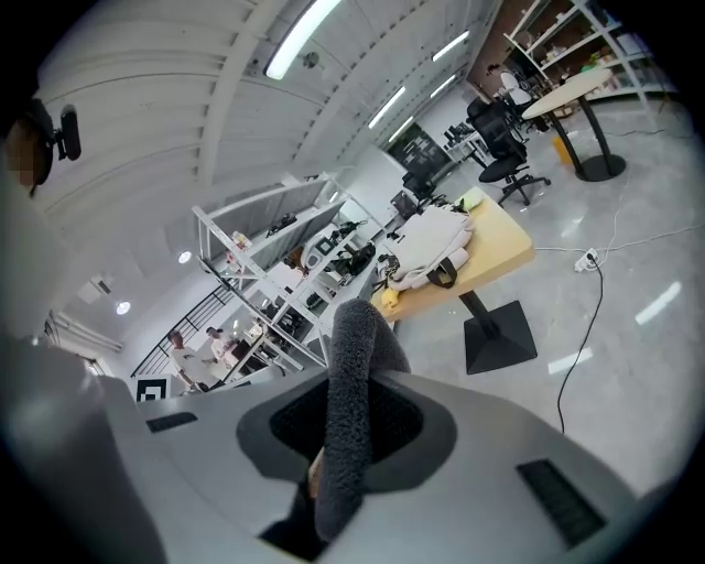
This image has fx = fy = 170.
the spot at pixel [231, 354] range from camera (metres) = 2.19
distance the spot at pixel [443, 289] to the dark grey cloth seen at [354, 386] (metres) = 0.39
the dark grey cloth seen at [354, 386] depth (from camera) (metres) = 0.08
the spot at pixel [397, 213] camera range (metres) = 5.43
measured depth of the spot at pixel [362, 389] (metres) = 0.08
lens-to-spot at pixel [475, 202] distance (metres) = 0.48
